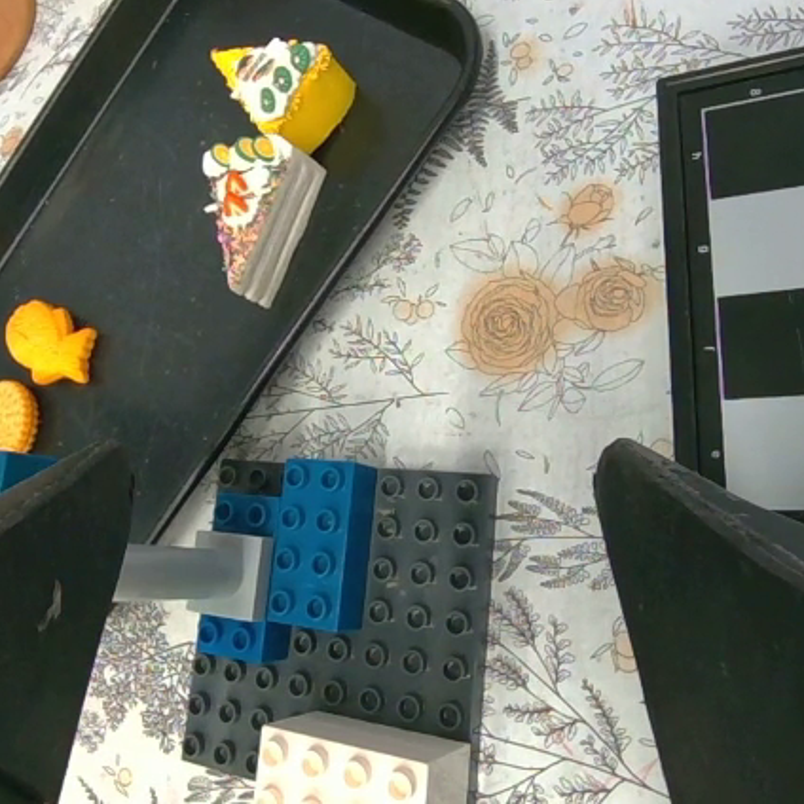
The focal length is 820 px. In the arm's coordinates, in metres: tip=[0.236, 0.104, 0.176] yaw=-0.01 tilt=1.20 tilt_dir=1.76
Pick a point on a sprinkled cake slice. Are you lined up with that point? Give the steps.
Sprinkled cake slice: at (262, 177)
Spot straight below the gripper: (594, 524)
Gap right in the picture ≈ -0.126 m
Gap up in the picture ≈ 0.155 m
Picture right, in the arm's axes = (cos(yaw), sin(yaw)) = (cos(-0.01), sin(-0.01)) = (1.000, -0.010)
Picture up, in the arm's axes = (-sin(yaw), cos(yaw)) = (0.010, 1.000)
Move = gap right × picture right + gap up × picture up = -0.126 × (1.000, -0.010) + 0.155 × (0.010, 1.000) = (-0.124, 0.156) m
Target = tip + move = (0.236, 0.104) + (-0.124, 0.156) = (0.112, 0.260) m
Length of the move = √((-0.124)² + 0.156²) = 0.199 m
Lined up (within 0.02 m)? 0.199 ≥ 0.02, so no
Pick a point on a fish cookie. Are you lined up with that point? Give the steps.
Fish cookie: at (50, 347)
Spot straight below the gripper: (594, 524)
Gap right in the picture ≈ -0.270 m
Gap up in the picture ≈ 0.100 m
Picture right, in the arm's axes = (cos(yaw), sin(yaw)) = (cos(-0.01), sin(-0.01)) = (1.000, -0.010)
Picture up, in the arm's axes = (-sin(yaw), cos(yaw)) = (0.010, 1.000)
Move = gap right × picture right + gap up × picture up = -0.270 × (1.000, -0.010) + 0.100 × (0.010, 1.000) = (-0.269, 0.103) m
Target = tip + move = (0.236, 0.104) + (-0.269, 0.103) = (-0.033, 0.207) m
Length of the move = √((-0.269)² + 0.103²) = 0.288 m
Lined up (within 0.02 m)? 0.288 ≥ 0.02, so no
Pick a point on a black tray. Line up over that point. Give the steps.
Black tray: at (90, 236)
Spot straight below the gripper: (594, 524)
Gap right in the picture ≈ -0.266 m
Gap up in the picture ≈ 0.169 m
Picture right, in the arm's axes = (cos(yaw), sin(yaw)) = (cos(-0.01), sin(-0.01)) = (1.000, -0.010)
Picture up, in the arm's axes = (-sin(yaw), cos(yaw)) = (0.010, 1.000)
Move = gap right × picture right + gap up × picture up = -0.266 × (1.000, -0.010) + 0.169 × (0.010, 1.000) = (-0.264, 0.172) m
Target = tip + move = (0.236, 0.104) + (-0.264, 0.172) = (-0.028, 0.276) m
Length of the move = √((-0.264)² + 0.172²) = 0.315 m
Lined up before moving (within 0.02 m)? 0.315 ≥ 0.02, so no
